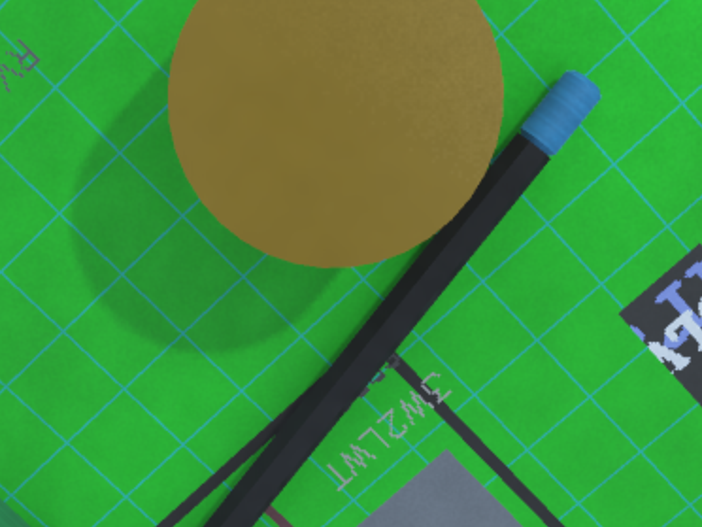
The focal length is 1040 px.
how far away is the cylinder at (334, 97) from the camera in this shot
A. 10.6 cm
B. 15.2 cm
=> B
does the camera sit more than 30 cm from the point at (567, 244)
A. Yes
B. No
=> B
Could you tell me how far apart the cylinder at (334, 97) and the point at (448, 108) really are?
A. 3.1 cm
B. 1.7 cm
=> B
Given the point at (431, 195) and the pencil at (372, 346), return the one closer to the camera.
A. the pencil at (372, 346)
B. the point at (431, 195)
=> B
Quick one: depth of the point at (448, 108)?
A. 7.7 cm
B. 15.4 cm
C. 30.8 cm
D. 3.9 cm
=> B
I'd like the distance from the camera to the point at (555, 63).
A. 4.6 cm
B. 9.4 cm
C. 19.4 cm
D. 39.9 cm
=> C
